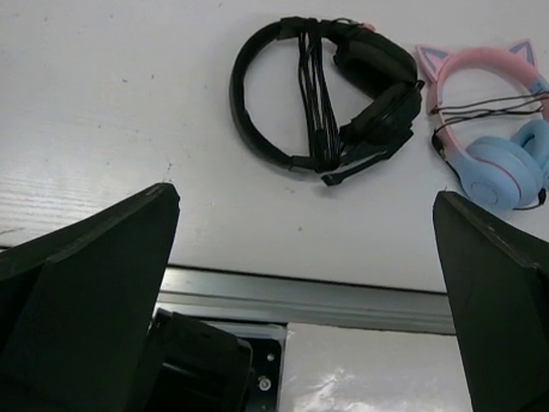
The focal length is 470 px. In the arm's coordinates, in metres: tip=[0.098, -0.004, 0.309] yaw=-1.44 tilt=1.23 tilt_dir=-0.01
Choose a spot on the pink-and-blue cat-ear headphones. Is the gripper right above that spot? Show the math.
Pink-and-blue cat-ear headphones: pixel (505, 174)
Going straight down, the gripper lands at: (192, 260)
Gap right in the image ≈ 0.303 m
Gap up in the image ≈ 0.094 m
Image right, in the arm's axes = (cos(yaw), sin(yaw)) = (cos(-1.44), sin(-1.44)) = (0.130, -0.991)
Image up, in the arm's axes = (-sin(yaw), cos(yaw)) = (0.991, 0.130)
Move = gap right · image right + gap up · image up = 0.303 · (0.130, -0.991) + 0.094 · (0.991, 0.130) = (0.133, -0.288) m
Target = tip + move = (0.098, -0.004) + (0.133, -0.288) = (0.231, -0.292) m
Length of the move = √(0.133² + (-0.288)²) = 0.317 m
Lined up (within 0.02 m)? 0.317 ≥ 0.02, so no
